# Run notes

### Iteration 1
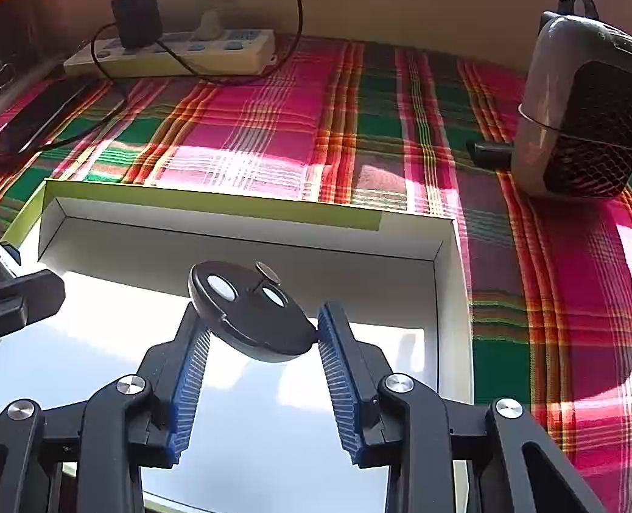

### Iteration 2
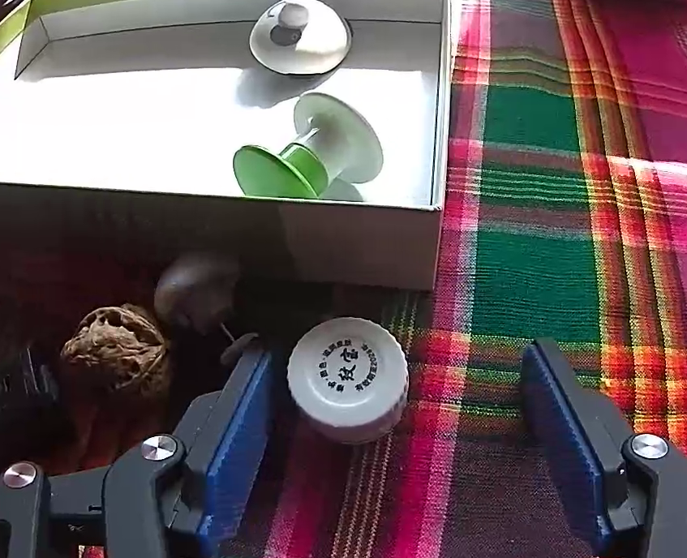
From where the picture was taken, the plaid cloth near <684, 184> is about 150 millimetres away.
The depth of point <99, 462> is 119 millimetres.
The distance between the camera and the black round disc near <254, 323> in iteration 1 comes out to 102 millimetres.
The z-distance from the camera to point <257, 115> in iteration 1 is 289 millimetres.
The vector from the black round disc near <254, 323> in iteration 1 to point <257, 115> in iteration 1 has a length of 231 millimetres.
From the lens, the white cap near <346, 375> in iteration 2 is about 108 millimetres away.
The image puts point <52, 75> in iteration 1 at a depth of 365 millimetres.
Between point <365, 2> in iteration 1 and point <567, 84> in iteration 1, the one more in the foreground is point <567, 84> in iteration 1.
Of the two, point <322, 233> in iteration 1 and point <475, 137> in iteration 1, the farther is point <475, 137> in iteration 1.
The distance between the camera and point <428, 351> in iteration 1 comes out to 172 millimetres.
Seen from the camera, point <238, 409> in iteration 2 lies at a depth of 95 millimetres.
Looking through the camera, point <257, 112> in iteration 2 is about 184 millimetres away.
